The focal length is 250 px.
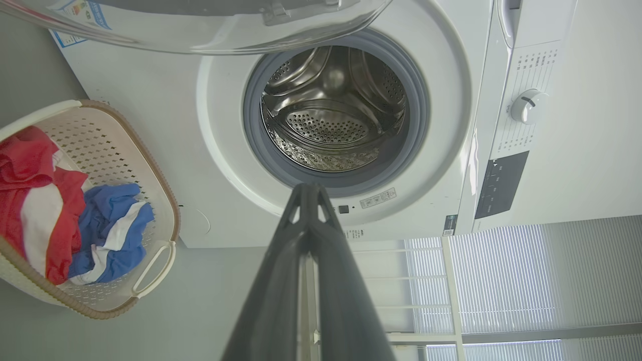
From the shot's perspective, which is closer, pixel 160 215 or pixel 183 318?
pixel 160 215

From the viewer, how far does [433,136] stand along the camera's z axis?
1.523 feet

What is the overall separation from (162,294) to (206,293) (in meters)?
0.20

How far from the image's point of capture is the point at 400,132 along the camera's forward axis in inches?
18.77

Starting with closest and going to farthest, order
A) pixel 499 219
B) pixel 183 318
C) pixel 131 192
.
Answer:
pixel 131 192, pixel 499 219, pixel 183 318

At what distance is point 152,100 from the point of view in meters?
0.45

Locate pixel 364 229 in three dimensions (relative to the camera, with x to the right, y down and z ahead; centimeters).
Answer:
(11.0, 13.4, 59.2)

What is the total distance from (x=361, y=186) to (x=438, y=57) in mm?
284

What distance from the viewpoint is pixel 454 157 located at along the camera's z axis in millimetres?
470

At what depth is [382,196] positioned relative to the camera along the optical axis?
21.95 inches

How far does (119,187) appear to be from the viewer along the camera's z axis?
45.6cm

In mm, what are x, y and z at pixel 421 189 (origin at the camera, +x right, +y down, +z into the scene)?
(220, 34, 529)

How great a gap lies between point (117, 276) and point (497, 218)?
0.77 meters

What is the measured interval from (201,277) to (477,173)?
2.718ft

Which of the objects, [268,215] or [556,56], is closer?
[556,56]

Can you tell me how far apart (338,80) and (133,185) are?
0.62 meters

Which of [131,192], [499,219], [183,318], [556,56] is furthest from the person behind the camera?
[183,318]

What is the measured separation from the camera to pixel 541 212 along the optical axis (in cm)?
56.8

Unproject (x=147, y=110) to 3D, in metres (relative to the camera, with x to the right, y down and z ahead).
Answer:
(-0.329, -0.121, 0.467)

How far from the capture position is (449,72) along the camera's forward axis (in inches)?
15.67

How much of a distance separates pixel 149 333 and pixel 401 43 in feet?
2.70

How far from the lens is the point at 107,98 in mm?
458

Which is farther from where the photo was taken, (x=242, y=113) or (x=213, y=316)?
(x=213, y=316)
